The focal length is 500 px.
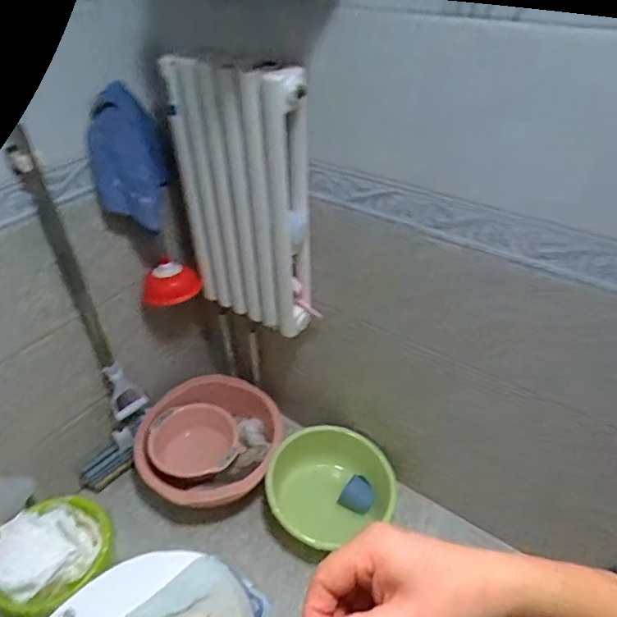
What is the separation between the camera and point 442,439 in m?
1.21

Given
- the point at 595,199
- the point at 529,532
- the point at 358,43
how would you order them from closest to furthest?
the point at 595,199 → the point at 358,43 → the point at 529,532

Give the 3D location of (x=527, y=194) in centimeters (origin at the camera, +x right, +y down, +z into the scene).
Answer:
(27.7, -14.5, 62.5)

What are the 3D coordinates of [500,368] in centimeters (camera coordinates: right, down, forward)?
(37.0, 11.6, 95.6)

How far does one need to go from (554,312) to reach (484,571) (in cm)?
61.6

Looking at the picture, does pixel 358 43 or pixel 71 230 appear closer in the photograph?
pixel 358 43

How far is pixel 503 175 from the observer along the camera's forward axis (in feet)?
2.01

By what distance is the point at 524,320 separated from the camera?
86.4cm

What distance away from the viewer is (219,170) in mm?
1117

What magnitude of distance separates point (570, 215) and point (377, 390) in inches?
27.35

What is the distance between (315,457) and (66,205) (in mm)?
891

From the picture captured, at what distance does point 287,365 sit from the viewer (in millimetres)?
1370

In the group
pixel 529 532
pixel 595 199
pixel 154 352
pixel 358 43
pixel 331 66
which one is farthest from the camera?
pixel 154 352

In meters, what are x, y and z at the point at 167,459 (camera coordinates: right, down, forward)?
(-0.399, 0.429, 1.403)

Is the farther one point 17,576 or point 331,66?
point 17,576

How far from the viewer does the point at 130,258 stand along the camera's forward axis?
1.21 m

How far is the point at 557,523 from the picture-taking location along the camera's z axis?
112.9 cm

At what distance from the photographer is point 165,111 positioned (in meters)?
1.09

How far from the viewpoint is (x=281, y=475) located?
1389 millimetres

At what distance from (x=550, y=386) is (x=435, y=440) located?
382 mm

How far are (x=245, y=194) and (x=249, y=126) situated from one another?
0.523 feet

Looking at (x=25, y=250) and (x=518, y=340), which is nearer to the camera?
(x=518, y=340)

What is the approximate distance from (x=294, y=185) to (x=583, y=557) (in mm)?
1048
